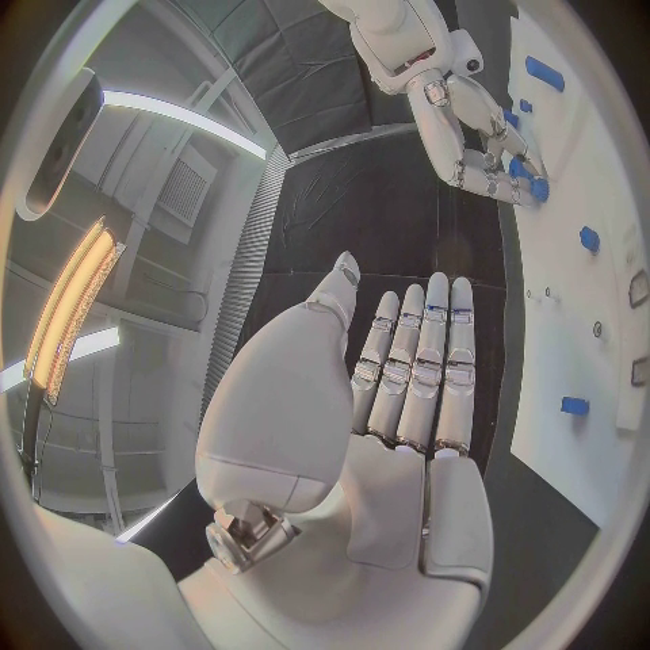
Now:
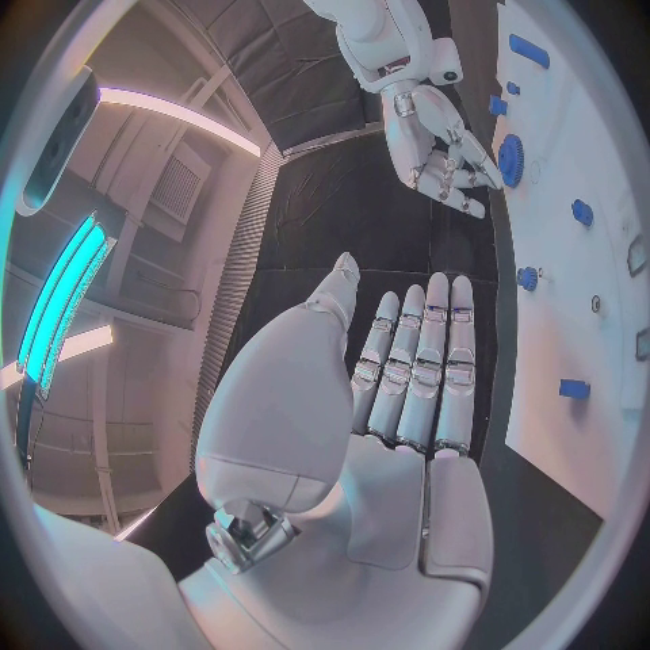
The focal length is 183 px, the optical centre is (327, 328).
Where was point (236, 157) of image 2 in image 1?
[242, 160]
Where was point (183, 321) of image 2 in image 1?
[190, 323]
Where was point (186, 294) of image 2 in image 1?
[192, 296]
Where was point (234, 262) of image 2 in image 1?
[241, 264]
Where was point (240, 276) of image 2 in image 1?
[247, 279]
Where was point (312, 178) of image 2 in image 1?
[318, 181]
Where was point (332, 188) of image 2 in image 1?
[339, 192]
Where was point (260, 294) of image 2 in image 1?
[267, 297]
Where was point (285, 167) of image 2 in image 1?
[291, 170]
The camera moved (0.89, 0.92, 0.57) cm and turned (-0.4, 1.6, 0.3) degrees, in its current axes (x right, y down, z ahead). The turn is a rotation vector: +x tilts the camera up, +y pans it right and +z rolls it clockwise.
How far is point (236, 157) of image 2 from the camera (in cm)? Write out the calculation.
In image 1: (242, 160)
Lens distortion: too large to triangulate
Depth by eye ≈ 159.6 cm
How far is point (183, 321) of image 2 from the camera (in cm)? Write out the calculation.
In image 1: (190, 323)
Lens distortion: too large to triangulate
Depth by eye ≈ 139.8 cm
